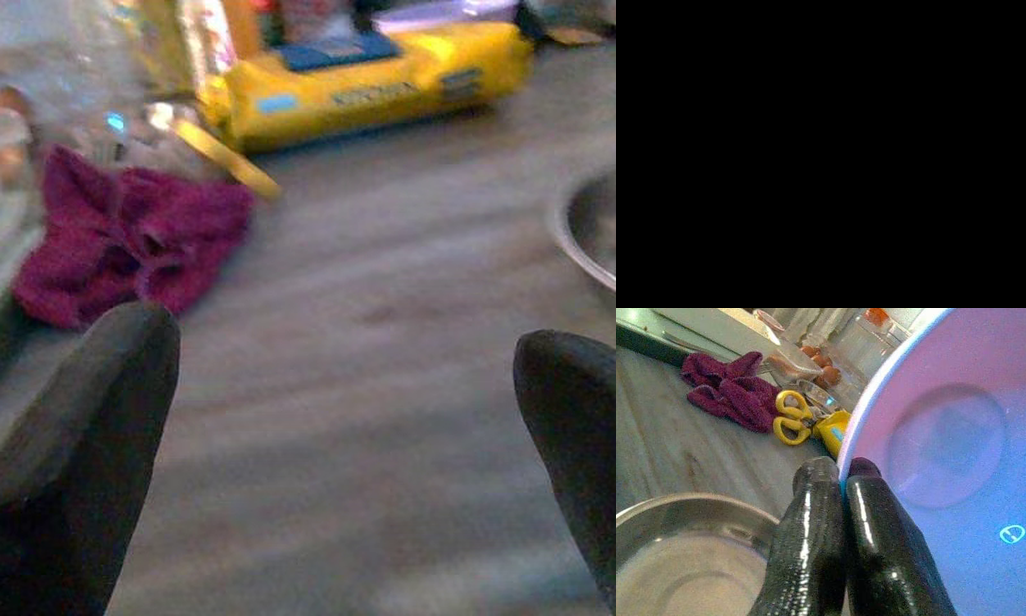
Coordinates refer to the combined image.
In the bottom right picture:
1. What depth would a depth sensor at the camera report for the steel plate near column 672, row 581?
A: 20.3in B: 11.3in C: 6.3in D: 3.5in
C: 6.3in
2. What's the camera depth reading for the spot at pixel column 906, row 518?
A: 2.7in B: 1.7in C: 4.2in
A: 2.7in
3. Judging by depth only, is the spot at pixel column 872, row 524 nearer to the viewer than the spot at pixel column 725, row 457?
A: No B: Yes
B: Yes
